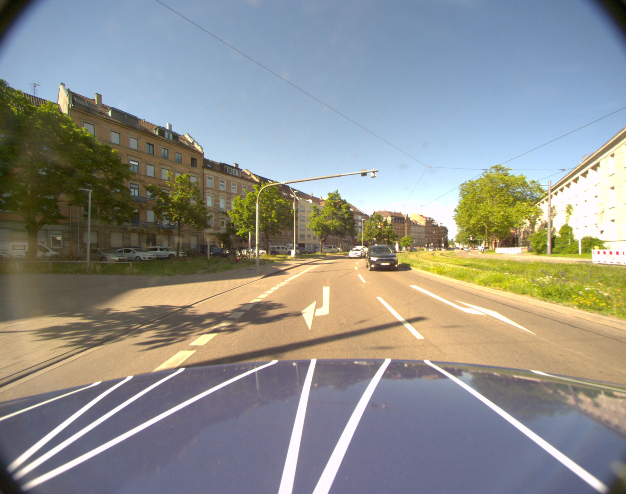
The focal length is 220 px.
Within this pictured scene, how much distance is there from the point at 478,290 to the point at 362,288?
157 inches

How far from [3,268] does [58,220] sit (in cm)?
402

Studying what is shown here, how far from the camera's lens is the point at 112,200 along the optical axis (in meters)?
16.3

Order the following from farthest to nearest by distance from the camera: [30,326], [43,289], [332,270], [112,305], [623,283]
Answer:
[332,270] > [43,289] > [623,283] > [112,305] > [30,326]

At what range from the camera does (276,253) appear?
36646 mm

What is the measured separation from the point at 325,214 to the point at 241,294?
115 ft

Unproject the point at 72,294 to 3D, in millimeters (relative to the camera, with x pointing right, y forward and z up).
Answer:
(-8404, 7638, -1581)

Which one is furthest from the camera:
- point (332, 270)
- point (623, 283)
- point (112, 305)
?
point (332, 270)

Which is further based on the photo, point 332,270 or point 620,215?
point 620,215

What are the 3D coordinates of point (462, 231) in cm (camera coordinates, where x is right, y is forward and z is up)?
(5031, 7472, 603)

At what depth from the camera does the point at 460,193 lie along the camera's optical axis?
44921mm

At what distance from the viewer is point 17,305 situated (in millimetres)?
6223

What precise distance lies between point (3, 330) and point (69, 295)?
3812 millimetres

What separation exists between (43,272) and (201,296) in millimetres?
12408

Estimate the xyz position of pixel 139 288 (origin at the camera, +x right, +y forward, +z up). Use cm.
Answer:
(-698, 878, -157)

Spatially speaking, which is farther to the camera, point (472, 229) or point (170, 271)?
point (472, 229)

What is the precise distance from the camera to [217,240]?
41.8 m

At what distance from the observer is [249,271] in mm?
15034

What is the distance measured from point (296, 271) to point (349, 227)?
27.7m

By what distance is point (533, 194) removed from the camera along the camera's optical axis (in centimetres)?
4041

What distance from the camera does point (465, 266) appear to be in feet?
51.5

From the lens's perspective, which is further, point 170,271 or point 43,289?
point 170,271

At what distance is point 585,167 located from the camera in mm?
29023
